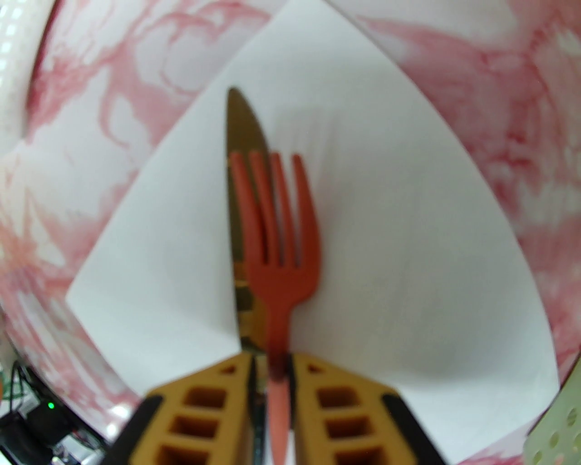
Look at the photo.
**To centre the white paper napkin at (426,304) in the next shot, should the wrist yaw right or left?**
right

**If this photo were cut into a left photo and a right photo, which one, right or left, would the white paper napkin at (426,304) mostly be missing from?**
left

